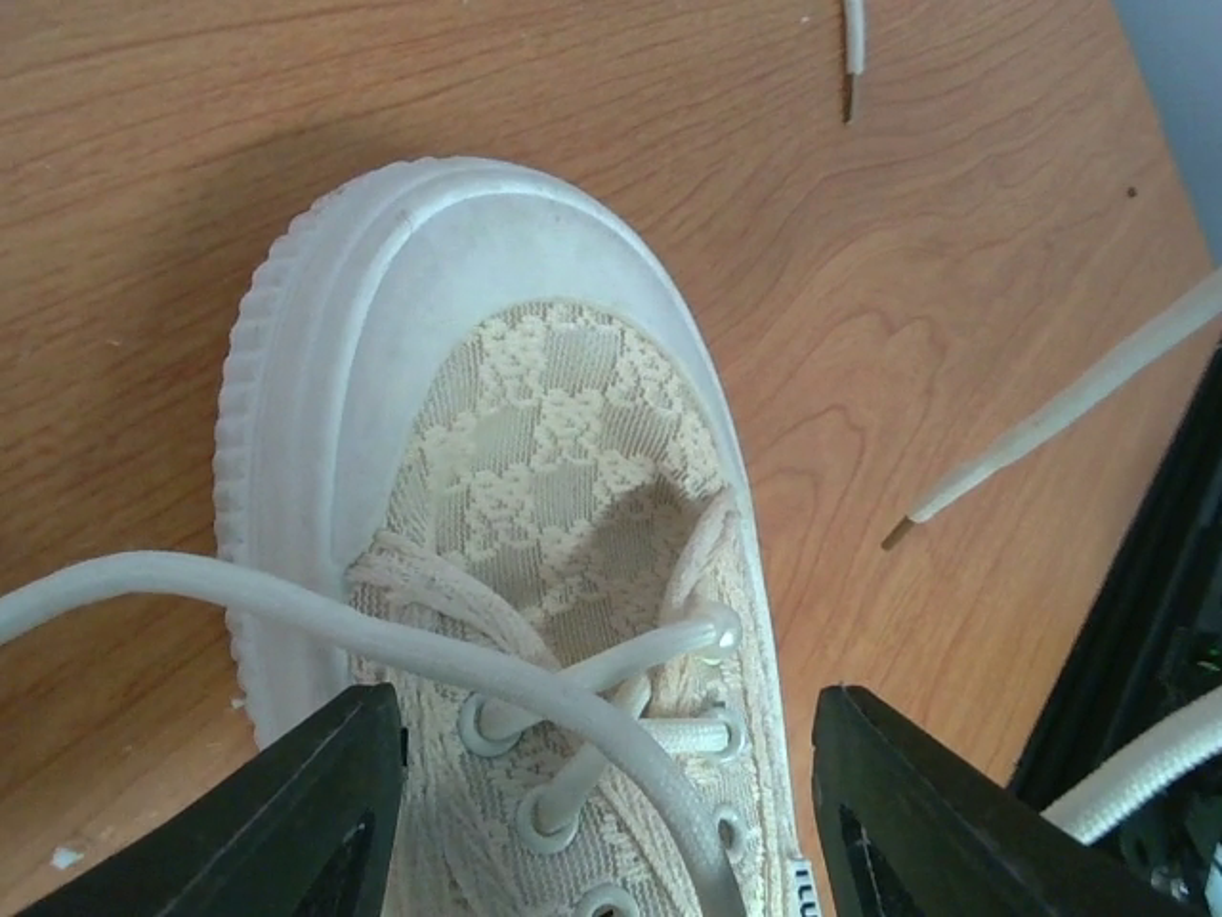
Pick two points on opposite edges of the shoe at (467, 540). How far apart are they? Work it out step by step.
Actual size ≈ 12.1 cm
Endpoints: (226, 368), (788, 770)
Size in pixels = √((788 - 226)² + (770 - 368)²) = 691 px
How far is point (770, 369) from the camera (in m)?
0.217
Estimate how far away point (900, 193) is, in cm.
26.5
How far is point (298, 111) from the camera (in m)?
0.151
